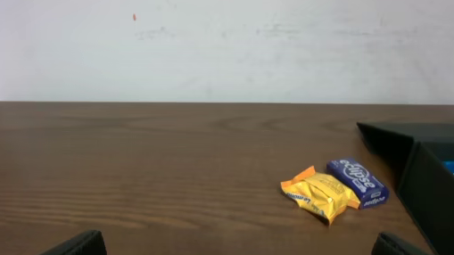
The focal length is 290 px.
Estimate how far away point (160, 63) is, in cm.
57.9
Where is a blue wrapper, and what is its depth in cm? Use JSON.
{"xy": [347, 170], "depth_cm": 36.7}
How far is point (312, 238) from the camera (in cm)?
30.7
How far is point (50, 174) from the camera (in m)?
0.400
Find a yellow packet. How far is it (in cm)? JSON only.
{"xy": [317, 192], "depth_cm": 33.1}
